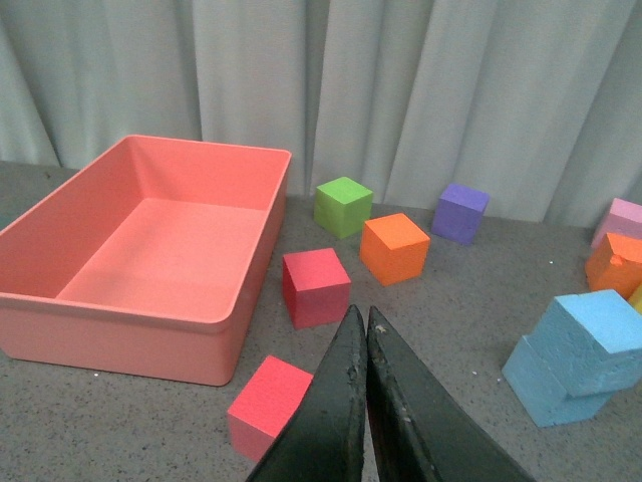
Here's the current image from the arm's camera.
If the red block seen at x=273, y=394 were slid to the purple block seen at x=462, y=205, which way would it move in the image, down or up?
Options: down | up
up
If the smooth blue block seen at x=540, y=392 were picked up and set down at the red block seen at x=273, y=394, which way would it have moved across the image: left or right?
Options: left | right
left
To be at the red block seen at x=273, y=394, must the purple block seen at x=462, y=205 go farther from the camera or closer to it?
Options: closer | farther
closer
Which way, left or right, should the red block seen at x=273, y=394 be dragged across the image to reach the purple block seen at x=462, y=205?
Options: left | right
right
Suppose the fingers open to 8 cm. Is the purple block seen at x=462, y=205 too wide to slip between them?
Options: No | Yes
No
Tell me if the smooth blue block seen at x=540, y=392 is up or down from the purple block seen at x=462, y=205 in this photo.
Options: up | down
down
